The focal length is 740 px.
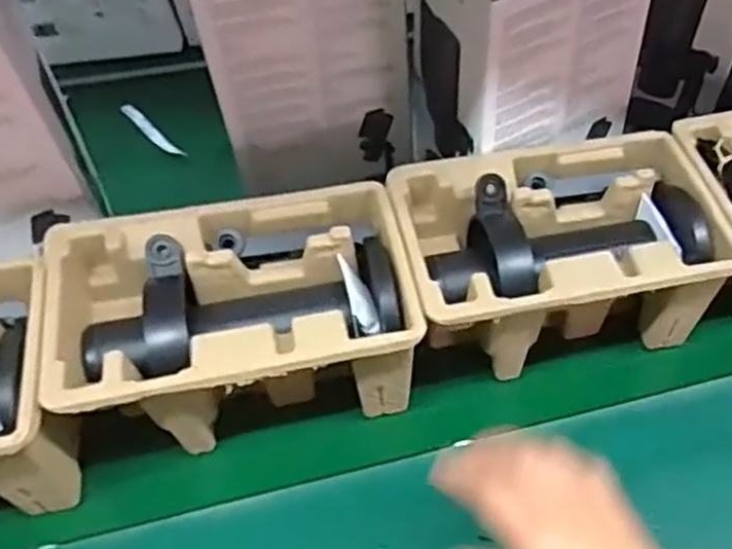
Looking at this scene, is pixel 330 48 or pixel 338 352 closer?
pixel 338 352

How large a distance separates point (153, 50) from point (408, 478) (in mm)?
548

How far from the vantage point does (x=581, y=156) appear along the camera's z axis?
562 millimetres

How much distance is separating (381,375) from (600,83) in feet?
0.958

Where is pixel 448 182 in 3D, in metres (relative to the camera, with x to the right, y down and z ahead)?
(0.063, -0.066, 0.549)

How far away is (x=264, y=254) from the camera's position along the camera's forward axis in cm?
54.3

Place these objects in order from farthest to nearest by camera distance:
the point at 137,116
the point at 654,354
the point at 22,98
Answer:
the point at 137,116
the point at 654,354
the point at 22,98

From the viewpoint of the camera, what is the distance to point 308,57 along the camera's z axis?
0.573 m

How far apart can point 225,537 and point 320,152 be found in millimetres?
329

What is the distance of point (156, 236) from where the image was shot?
1.722 ft

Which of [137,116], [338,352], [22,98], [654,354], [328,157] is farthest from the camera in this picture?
[137,116]

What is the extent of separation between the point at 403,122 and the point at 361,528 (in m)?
0.347

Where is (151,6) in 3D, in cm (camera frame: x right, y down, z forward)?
(-20.2, -25.6, 78.4)

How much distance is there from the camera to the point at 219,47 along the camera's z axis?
1.823 ft

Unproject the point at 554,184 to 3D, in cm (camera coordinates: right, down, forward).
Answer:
(14.4, -6.7, 55.3)

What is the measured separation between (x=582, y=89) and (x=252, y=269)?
28.5cm

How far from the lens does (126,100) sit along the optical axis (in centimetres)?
79.5

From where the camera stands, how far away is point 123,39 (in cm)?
80.5

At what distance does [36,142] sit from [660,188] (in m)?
0.441

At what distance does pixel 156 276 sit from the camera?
525 millimetres

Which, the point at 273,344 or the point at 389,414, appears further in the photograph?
the point at 389,414

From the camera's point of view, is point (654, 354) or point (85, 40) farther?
point (85, 40)

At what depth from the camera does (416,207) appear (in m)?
0.567
